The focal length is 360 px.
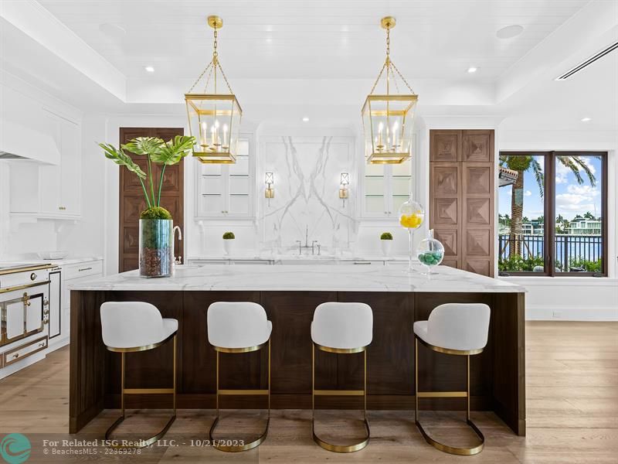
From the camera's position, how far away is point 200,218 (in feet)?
16.8

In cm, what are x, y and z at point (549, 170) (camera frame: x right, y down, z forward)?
(384, -98, 571)

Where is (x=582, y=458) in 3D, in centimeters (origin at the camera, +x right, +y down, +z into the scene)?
(159, 131, 208)

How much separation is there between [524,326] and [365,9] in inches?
108

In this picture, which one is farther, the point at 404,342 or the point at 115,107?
the point at 115,107

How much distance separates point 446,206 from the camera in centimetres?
490

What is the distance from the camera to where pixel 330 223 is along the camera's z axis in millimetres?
5629

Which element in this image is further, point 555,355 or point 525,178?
point 525,178

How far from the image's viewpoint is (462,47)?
366cm

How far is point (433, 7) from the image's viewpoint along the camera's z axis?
3000 millimetres

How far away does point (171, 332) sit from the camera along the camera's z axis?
7.59 feet

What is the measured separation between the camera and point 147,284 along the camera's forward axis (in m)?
2.32

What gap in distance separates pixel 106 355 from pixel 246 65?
10.6 feet

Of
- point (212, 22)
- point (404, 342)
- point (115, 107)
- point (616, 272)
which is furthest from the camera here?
point (616, 272)

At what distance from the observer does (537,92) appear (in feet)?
13.3

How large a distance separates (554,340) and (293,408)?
3.53 metres

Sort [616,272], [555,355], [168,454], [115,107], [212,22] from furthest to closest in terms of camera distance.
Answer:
[616,272] > [115,107] > [555,355] > [212,22] > [168,454]

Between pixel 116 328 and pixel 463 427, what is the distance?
2307 mm

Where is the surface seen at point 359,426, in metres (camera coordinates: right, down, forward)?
(0.34, 1.29, 2.38)

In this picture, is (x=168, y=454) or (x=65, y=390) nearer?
(x=168, y=454)

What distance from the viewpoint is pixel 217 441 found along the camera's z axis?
219 centimetres

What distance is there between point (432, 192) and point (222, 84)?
3107mm

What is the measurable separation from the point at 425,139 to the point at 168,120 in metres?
3.49
